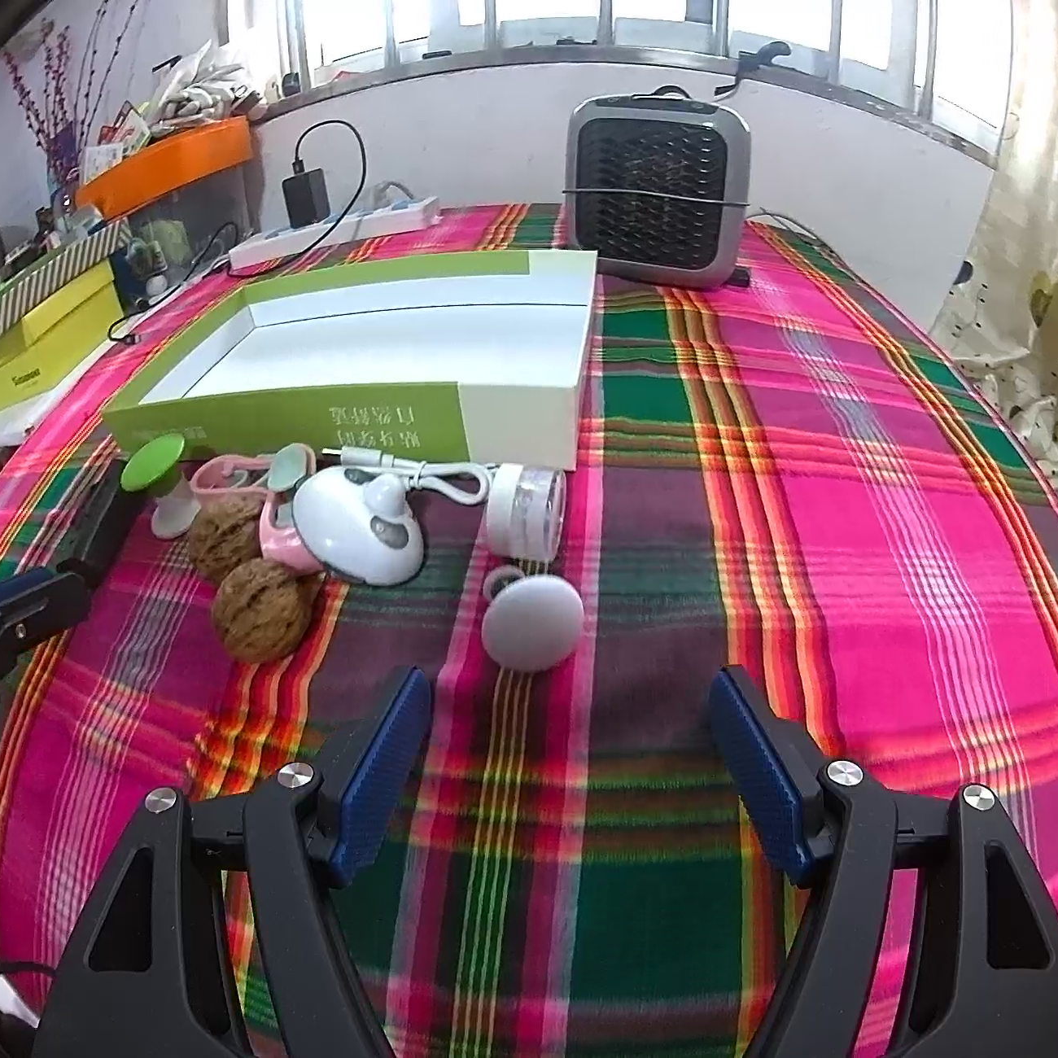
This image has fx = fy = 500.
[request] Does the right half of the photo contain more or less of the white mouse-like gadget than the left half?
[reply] Less
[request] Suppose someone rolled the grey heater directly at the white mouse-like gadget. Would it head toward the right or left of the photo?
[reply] Left
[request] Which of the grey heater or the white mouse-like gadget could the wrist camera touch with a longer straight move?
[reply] The grey heater
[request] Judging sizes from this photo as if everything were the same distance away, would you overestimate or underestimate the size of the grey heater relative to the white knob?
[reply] Underestimate
